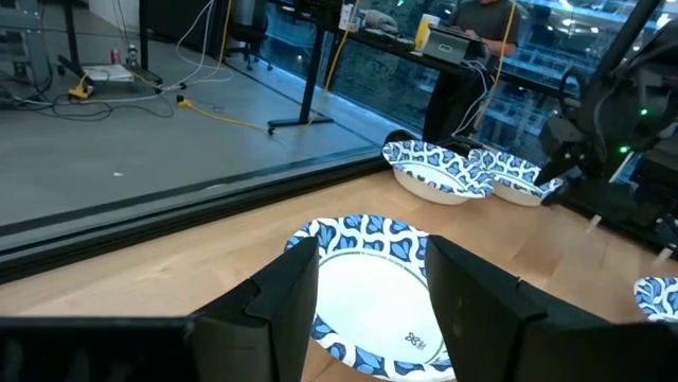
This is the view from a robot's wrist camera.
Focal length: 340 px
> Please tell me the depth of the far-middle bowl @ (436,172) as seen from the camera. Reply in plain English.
Somewhere near 0.600 m.
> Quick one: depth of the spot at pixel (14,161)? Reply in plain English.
Around 1.650 m.
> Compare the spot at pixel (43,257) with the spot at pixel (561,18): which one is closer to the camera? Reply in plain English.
That would be the spot at pixel (43,257).
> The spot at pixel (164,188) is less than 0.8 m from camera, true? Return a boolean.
false
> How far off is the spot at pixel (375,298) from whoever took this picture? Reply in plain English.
Roughly 0.316 m from the viewpoint.
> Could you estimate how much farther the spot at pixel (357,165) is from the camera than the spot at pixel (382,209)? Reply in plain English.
Approximately 0.074 m.
